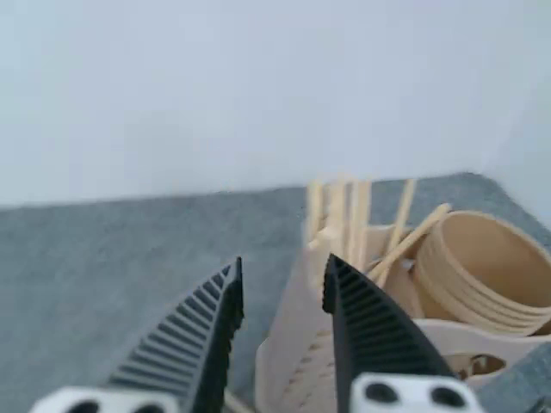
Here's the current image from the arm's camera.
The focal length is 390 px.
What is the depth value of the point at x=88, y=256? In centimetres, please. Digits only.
38.1

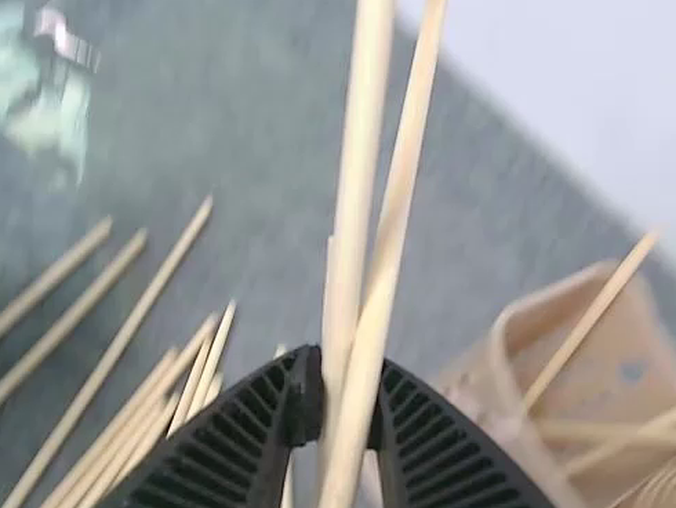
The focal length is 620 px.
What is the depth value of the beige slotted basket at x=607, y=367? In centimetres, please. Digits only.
25.0

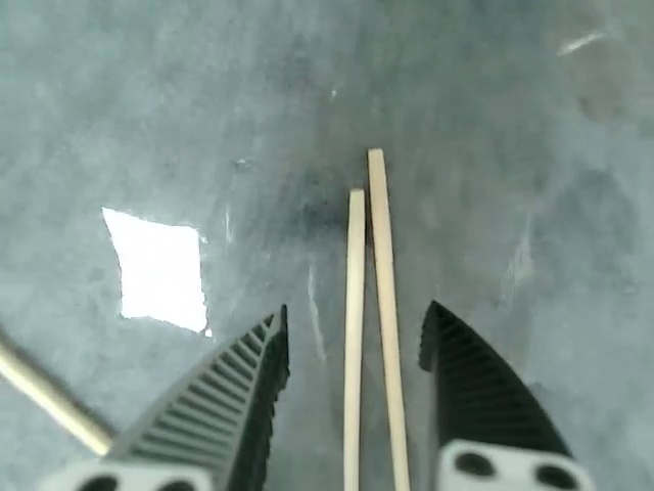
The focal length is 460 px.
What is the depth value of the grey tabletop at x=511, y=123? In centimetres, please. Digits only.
14.4

